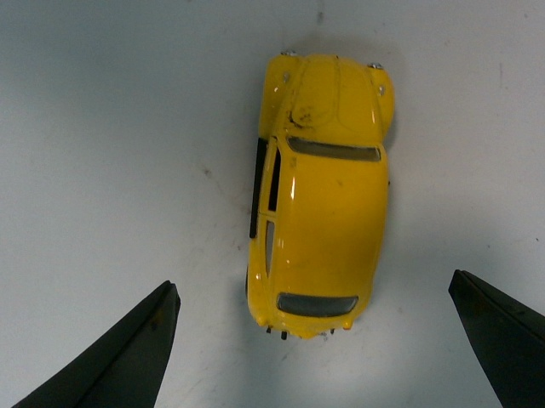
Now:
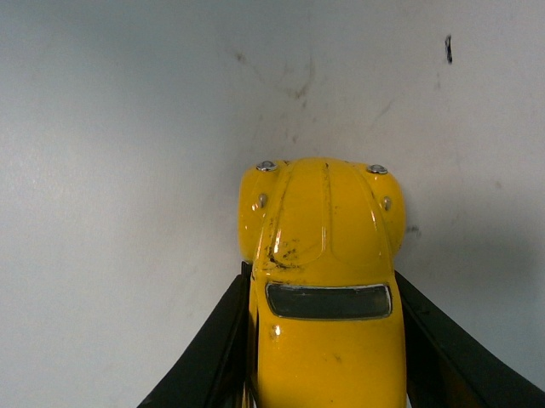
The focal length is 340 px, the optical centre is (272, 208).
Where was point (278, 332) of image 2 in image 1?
moved
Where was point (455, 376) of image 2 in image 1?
on the gripper
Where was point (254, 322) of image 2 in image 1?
on the gripper
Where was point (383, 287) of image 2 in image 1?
on the gripper
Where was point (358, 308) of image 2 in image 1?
on the gripper
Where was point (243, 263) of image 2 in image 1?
on the gripper
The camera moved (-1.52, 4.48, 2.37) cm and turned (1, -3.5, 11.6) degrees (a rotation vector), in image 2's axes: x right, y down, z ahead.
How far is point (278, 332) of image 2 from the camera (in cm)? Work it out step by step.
Match in image 1: it moved, so can't triangulate
Depth by eye ≈ 7.3 cm
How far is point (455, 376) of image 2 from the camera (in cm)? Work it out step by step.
Match in image 1: it moves with the camera, so can't triangulate
Depth by eye ≈ 6.3 cm
